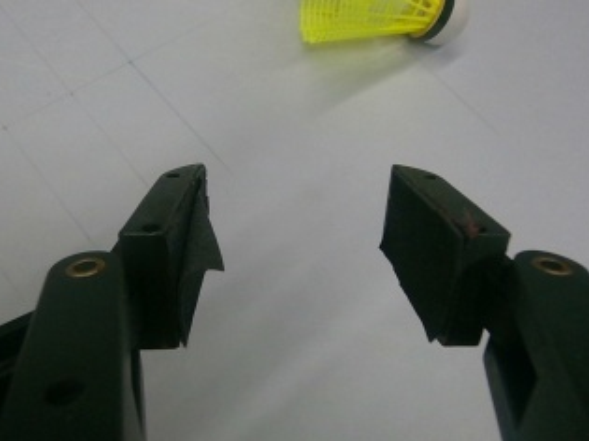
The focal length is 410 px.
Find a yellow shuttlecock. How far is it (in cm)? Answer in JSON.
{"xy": [335, 19], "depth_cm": 20.0}
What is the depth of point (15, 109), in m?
0.170
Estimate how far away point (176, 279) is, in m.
0.084
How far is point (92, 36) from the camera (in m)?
0.189
